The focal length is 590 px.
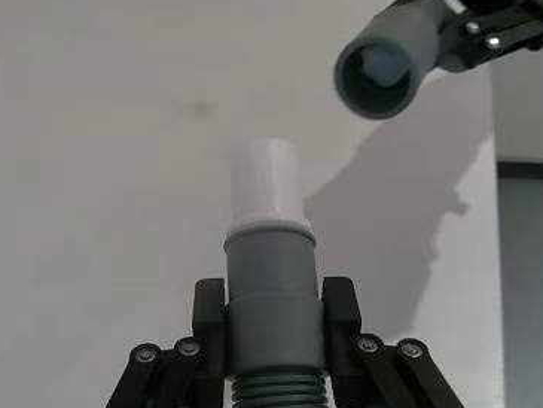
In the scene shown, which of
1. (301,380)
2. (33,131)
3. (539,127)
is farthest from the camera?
(539,127)

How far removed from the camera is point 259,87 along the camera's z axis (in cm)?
46.7

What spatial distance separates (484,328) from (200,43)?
326 mm

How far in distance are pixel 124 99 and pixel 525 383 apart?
0.673 meters

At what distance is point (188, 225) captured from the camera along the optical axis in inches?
14.16

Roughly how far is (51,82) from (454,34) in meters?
0.319

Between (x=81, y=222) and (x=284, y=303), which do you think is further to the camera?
(x=81, y=222)

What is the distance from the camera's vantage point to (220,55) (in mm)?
494

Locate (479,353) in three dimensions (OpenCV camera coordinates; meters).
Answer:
(0.111, 0.080, 0.311)

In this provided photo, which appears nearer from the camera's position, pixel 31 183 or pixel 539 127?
pixel 31 183

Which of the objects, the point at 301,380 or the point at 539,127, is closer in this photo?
the point at 301,380

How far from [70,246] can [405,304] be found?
19.5cm

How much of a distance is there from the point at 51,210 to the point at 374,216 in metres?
0.201

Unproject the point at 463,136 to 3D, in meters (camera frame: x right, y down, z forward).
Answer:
(0.140, -0.049, 0.434)

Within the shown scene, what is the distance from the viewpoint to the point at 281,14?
0.544 m

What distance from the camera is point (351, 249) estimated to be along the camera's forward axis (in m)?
0.353

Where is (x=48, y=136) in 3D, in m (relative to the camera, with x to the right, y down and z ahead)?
(-0.155, -0.047, 0.403)

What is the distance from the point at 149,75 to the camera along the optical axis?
0.466 metres

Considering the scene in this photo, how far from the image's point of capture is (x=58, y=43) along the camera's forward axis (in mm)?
485

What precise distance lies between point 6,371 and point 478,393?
0.236 m

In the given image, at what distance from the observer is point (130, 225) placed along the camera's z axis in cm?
35.4

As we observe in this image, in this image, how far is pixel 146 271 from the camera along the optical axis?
13.04 inches

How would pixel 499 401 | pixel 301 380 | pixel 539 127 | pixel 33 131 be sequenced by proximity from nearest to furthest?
pixel 301 380, pixel 499 401, pixel 33 131, pixel 539 127
